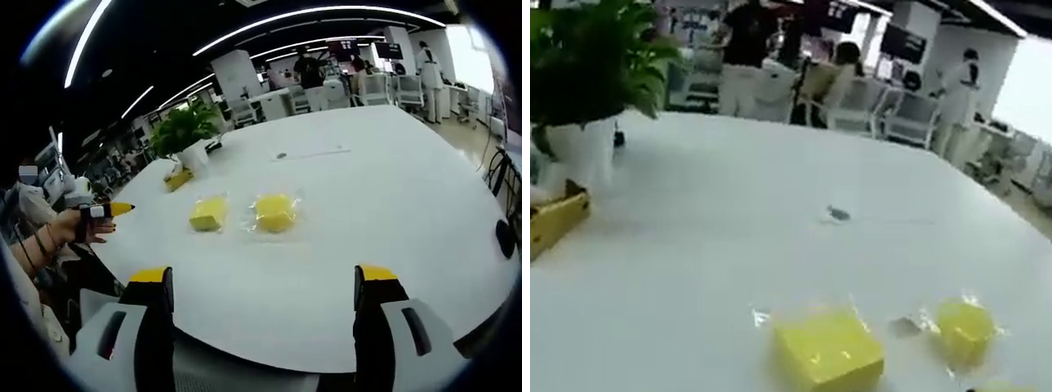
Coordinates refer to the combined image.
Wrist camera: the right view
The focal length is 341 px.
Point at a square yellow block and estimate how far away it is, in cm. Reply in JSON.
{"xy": [827, 354], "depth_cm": 29.3}
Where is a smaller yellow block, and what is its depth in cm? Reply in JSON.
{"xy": [964, 329], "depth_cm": 38.0}
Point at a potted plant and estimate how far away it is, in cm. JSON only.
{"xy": [575, 71], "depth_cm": 30.2}
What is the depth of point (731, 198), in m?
0.565
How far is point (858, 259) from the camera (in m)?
0.517
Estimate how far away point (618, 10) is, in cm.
30.7
